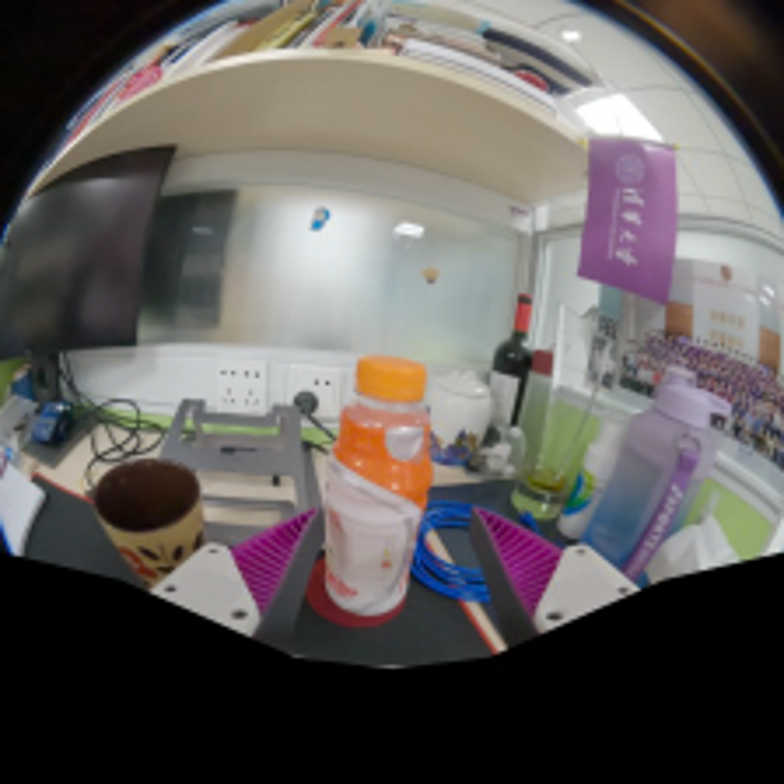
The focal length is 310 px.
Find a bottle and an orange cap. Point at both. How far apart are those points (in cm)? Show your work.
Bottle: pixel (379, 470), depth ≈ 15.5 cm
Orange cap: pixel (376, 376), depth ≈ 15.1 cm
Offset across the image ≈ 4.9 cm
Depth offset = 15.5 - 15.1 = 0.4 cm
Total distance = √(offset across the image² + depth offset²) = √(4.9² + 0.4²) = 4.9 cm
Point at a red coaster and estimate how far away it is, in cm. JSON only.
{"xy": [316, 593], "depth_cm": 20.1}
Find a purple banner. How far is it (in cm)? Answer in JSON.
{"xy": [624, 246], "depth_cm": 21.0}
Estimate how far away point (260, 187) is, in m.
0.358
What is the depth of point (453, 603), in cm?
21.2
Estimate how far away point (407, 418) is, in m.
0.158
